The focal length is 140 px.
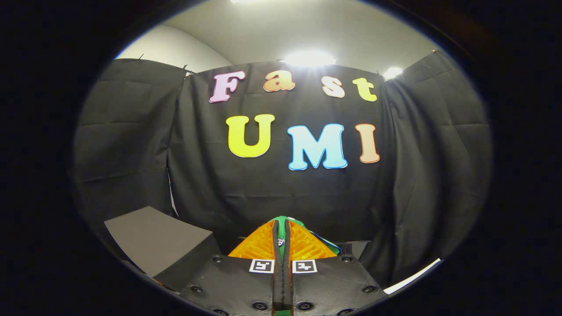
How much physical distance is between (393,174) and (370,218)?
402 mm

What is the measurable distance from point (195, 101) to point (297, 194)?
1.093 meters

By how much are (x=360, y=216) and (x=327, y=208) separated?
0.276m

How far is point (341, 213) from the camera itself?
83.2 centimetres

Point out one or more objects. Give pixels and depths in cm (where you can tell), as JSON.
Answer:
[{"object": "grey box-shaped block", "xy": [153, 237]}, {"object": "black cloth booth wall", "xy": [272, 193], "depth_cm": 86.8}]

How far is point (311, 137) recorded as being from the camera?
33.52 inches

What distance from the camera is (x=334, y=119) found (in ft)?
2.762

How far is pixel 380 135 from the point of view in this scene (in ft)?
2.668

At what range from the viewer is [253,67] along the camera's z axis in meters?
0.909

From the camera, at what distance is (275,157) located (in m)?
0.881

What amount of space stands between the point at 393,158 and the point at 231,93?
4.168 ft

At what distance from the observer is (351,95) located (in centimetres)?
83.5

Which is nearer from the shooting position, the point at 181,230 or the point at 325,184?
the point at 181,230

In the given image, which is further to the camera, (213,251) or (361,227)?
(361,227)

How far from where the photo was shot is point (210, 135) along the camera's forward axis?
87.7 centimetres

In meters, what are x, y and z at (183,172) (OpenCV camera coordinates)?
(-0.720, 0.067, 0.852)

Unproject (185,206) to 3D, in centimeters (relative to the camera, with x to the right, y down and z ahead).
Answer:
(-73.6, 35.9, 84.7)
